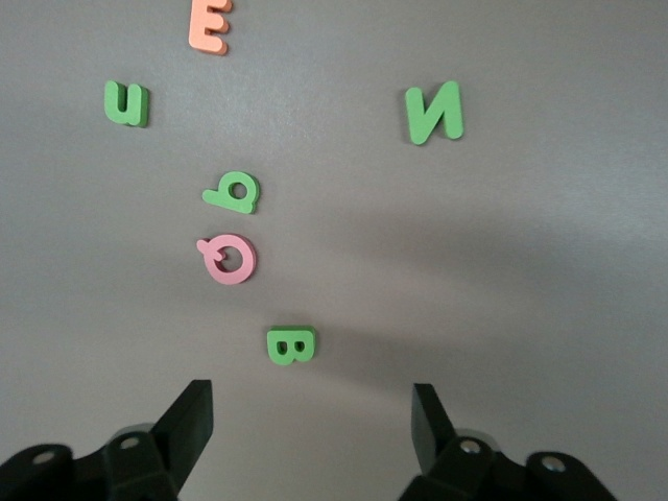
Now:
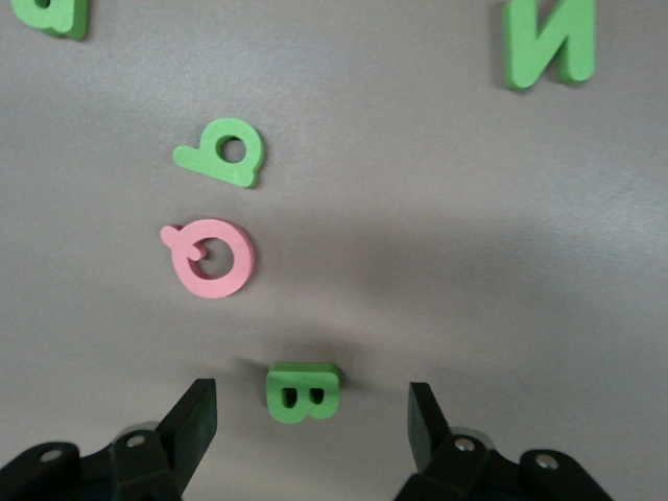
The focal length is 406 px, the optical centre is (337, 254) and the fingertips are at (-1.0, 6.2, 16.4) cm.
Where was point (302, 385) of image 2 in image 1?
[290, 339]
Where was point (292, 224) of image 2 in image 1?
[279, 236]
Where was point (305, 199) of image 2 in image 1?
[286, 219]
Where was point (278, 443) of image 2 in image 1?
[277, 379]
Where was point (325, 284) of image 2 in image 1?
[302, 273]
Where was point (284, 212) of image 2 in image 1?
[274, 228]
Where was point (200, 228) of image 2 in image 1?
[221, 240]
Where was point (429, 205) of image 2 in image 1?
[366, 220]
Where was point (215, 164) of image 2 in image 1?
[228, 200]
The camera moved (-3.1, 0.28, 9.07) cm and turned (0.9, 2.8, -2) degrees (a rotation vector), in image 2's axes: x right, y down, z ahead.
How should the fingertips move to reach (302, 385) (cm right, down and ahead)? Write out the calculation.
Match in image 1: (290, 339)
Lens distortion: small
Without the rotation = (290, 339) rotated by (-0.9, -2.8, 2) degrees = (266, 344)
Disparity in y = 344 - 385 = -41 px
Pixels from centre = 344 - 254 = 90 px
Depth = (focal length * move down - pixels from centre * move ahead) / disparity = (406 * 0.28 - 90 * 9.07) / (-41) = (113.68 - 816.3) / (-41) = -702.62 / (-41) = 17.1 cm
Right of the camera = (x - centre x) * depth / focal length = (302 - 337) * 17.1 / 406 = -1.5 cm
Down from the camera = (y - centre y) * depth / focal length = (385 - 254) * 17.1 / 406 = 5.5 cm
Offset = (right, down, depth) - fingertips = (-1.5, 5.5, 17.1) - (-1.0, 6.2, 16.4) = (-0.5, -0.7, 0.7) cm
If I closed now, would that point be between the fingertips? maybe
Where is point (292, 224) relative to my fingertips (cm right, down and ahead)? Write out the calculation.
Match in image 1: (279, 236)
Lens distortion: small
Without the rotation = (279, 236) rotated by (-0.9, -2.8, 2) degrees = (259, 240)
Disparity in x = 259 - 292 = -33 px
Pixels from centre = 259 - 337 = -78 px
Depth = (focal length * move right - pixels from centre * move ahead) / disparity = (406 * (-3.1) - (-78) * 9.07) / (-33) = (-1258.6 - (-707.46)) / (-33) = -551.14 / (-33) = 16.7 cm
Right of the camera = (x - centre x) * depth / focal length = (292 - 337) * 16.7 / 406 = -1.9 cm
Down from the camera = (y - centre y) * depth / focal length = (224 - 254) * 16.7 / 406 = -1.2 cm
Offset = (right, down, depth) - fingertips = (-1.9, -1.2, 16.7) - (-1.0, 6.2, 16.4) = (-0.9, -7.4, 0.3) cm
If I closed now, would that point be between the fingertips? no
